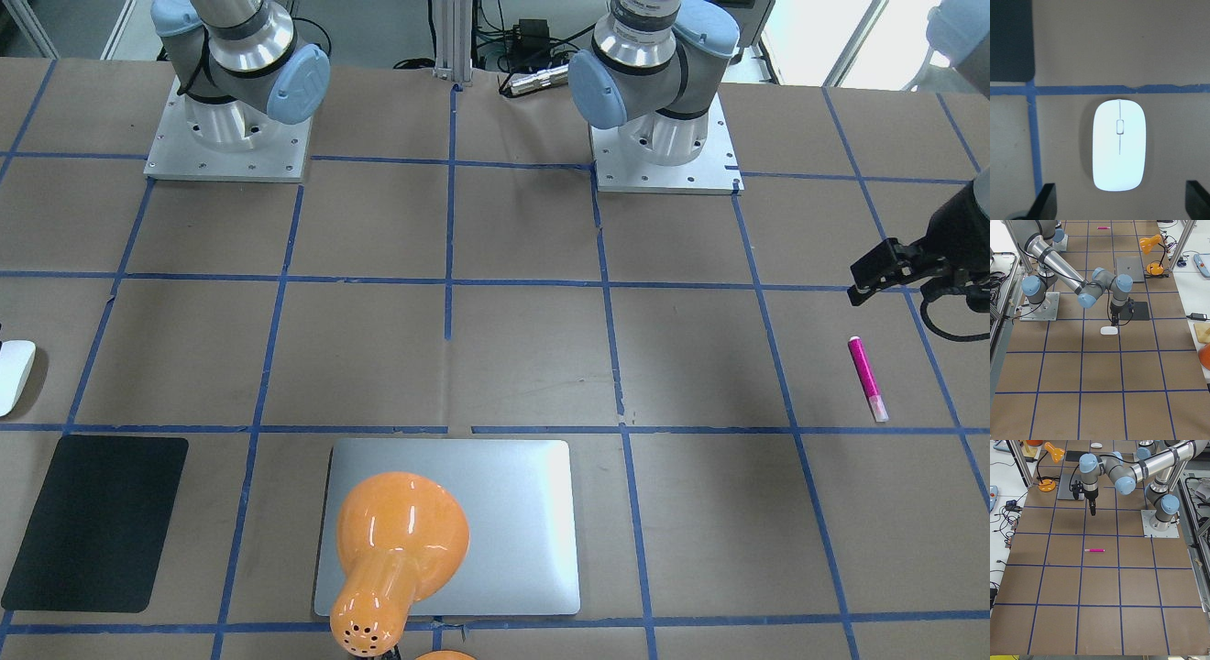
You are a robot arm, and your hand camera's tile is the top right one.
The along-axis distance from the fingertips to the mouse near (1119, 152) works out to 2.7 in.
